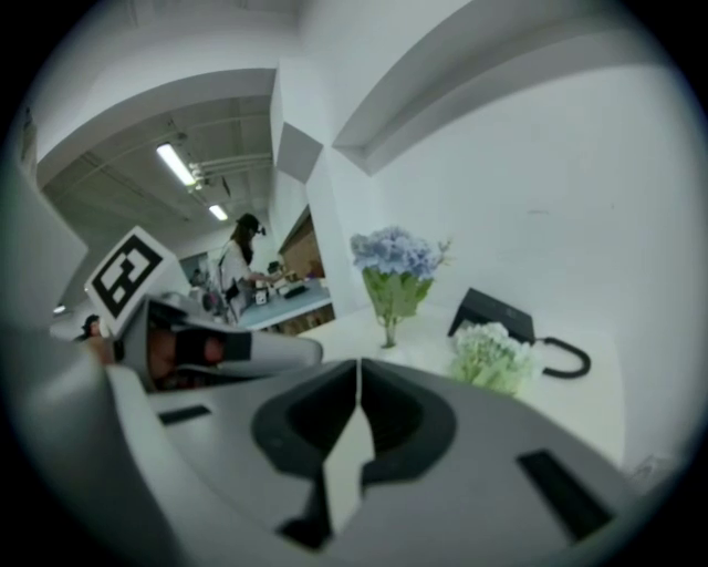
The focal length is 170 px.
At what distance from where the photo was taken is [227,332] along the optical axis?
0.089 metres

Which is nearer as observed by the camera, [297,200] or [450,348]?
[450,348]

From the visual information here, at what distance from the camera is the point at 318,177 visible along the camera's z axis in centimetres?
72.9

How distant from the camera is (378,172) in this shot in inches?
25.10

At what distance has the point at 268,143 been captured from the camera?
2.254 meters

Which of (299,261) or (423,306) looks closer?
(423,306)

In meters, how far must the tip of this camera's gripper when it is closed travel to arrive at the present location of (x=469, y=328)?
0.274

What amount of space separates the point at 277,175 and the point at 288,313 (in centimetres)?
228.4

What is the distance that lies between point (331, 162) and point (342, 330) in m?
0.664

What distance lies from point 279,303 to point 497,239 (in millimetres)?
1285

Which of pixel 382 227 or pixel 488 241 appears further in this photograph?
pixel 382 227

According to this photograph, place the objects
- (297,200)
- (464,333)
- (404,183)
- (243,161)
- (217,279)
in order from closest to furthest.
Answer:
(464,333)
(404,183)
(217,279)
(297,200)
(243,161)

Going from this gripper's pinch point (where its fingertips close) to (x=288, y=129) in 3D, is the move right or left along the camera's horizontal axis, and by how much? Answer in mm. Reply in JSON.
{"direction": "left", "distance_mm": 281}

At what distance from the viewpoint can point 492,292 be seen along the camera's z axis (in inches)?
15.31

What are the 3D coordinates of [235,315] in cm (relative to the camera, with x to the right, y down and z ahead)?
(-96.0, 28.8, 114.2)

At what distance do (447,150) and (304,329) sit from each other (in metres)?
2.424

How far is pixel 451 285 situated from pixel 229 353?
576 mm

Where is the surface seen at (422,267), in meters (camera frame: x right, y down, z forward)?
(0.075, -0.013, 0.184)

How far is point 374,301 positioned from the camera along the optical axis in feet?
0.769

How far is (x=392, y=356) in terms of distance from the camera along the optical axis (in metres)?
0.224

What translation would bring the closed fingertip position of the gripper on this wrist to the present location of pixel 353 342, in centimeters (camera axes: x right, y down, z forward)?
(-0.1, 13.5, 36.5)

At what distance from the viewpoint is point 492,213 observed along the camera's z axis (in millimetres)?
335

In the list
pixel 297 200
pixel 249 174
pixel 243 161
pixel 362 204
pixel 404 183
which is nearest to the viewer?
pixel 404 183

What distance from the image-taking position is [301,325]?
245.2cm

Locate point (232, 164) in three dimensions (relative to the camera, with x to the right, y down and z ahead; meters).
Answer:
(-2.058, -1.907, 2.088)

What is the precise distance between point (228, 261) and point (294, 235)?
4.860ft

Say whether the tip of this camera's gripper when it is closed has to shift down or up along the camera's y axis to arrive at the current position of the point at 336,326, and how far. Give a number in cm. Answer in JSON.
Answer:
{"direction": "down", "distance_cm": 11.9}
